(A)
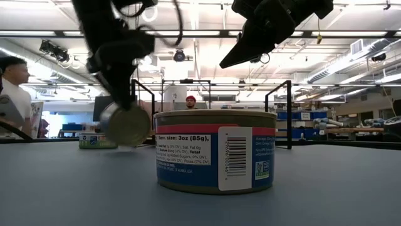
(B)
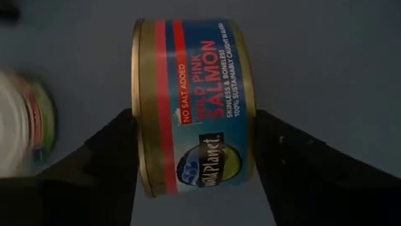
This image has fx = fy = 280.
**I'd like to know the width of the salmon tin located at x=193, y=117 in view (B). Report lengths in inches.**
1.8 inches

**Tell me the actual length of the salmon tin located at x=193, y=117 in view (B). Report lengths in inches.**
2.7 inches

